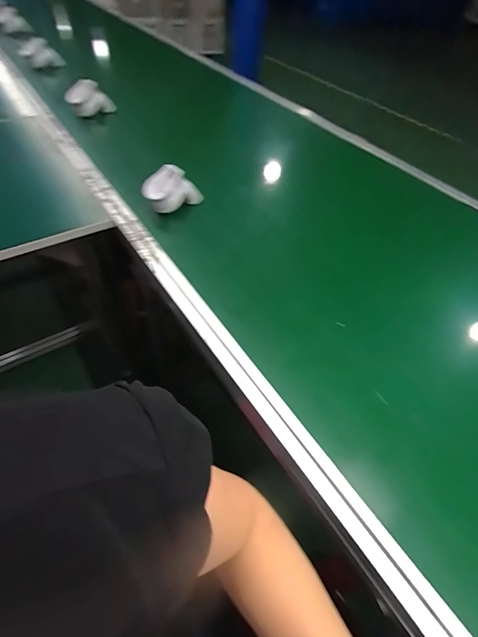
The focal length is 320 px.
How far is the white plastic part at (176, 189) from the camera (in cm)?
69.4
